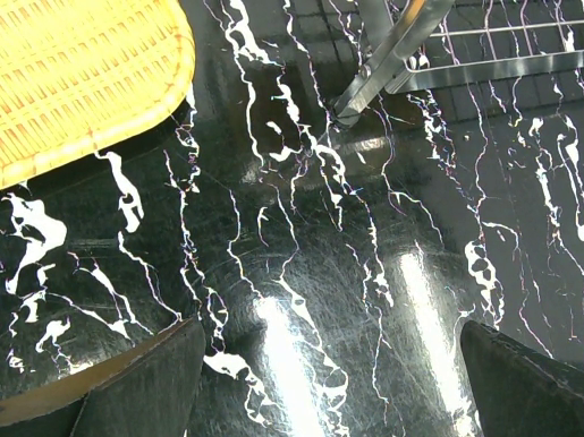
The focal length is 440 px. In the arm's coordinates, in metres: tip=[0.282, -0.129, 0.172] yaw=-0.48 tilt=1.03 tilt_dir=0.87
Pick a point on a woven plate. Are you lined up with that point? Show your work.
Woven plate: at (69, 79)
Where the gripper would land if it went straight down: (253, 332)
Gap right in the image ≈ -0.120 m
Gap up in the image ≈ 0.150 m
Image right, in the arm's axes = (cos(yaw), sin(yaw)) = (cos(-0.48), sin(-0.48)) = (0.887, -0.462)
Image up, in the arm's axes = (-sin(yaw), cos(yaw)) = (0.462, 0.887)
Move = gap right × image right + gap up × image up = -0.120 × (0.887, -0.462) + 0.150 × (0.462, 0.887) = (-0.037, 0.188) m
New position = tip + move = (0.282, -0.129) + (-0.037, 0.188) = (0.245, 0.059) m
Length of the move = √((-0.037)² + 0.188²) = 0.192 m
Lined up (within 0.02 m)? 0.192 ≥ 0.02, so no
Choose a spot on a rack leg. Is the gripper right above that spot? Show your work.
Rack leg: at (391, 51)
Where the gripper would land if it went straight down: (253, 332)
Gap right in the image ≈ 0.053 m
Gap up in the image ≈ 0.156 m
Image right, in the arm's axes = (cos(yaw), sin(yaw)) = (cos(-0.48), sin(-0.48)) = (0.887, -0.462)
Image up, in the arm's axes = (-sin(yaw), cos(yaw)) = (0.462, 0.887)
Move = gap right × image right + gap up × image up = 0.053 × (0.887, -0.462) + 0.156 × (0.462, 0.887) = (0.119, 0.114) m
New position = tip + move = (0.282, -0.129) + (0.119, 0.114) = (0.401, -0.015) m
Length of the move = √(0.119² + 0.114²) = 0.165 m
Lined up (within 0.02 m)? 0.165 ≥ 0.02, so no
